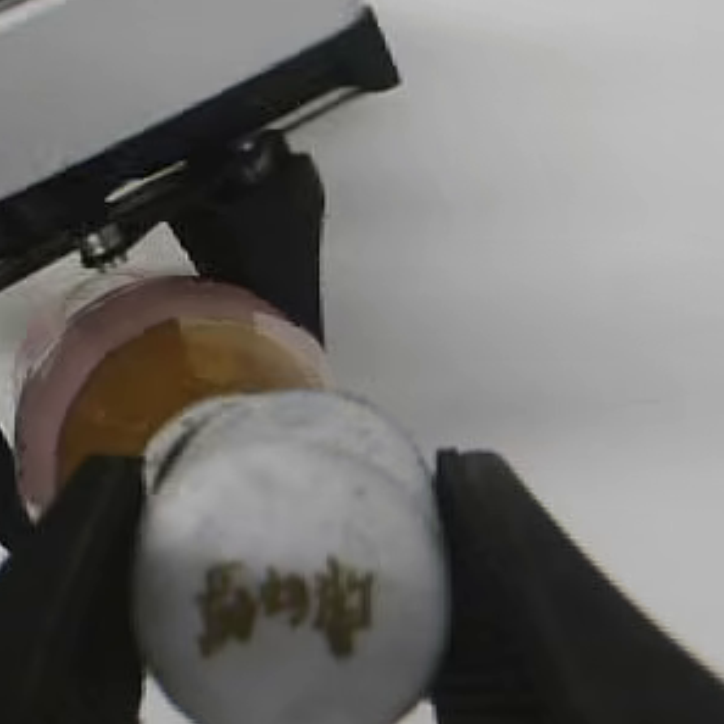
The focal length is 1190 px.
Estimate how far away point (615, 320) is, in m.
0.406
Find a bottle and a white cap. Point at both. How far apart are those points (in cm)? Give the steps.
Bottle: at (159, 371), depth: about 18.8 cm
White cap: at (293, 603), depth: about 9.6 cm
Difference in the image plane: about 2.5 cm
Depth difference = 18.8 - 9.6 = 9.2 cm
Distance = sqrt(difference in the image plane^2 + depth difference^2) = sqrt(2.5^2 + 9.2^2) = 9.5 cm
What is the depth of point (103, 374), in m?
0.191
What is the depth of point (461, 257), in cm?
39.5
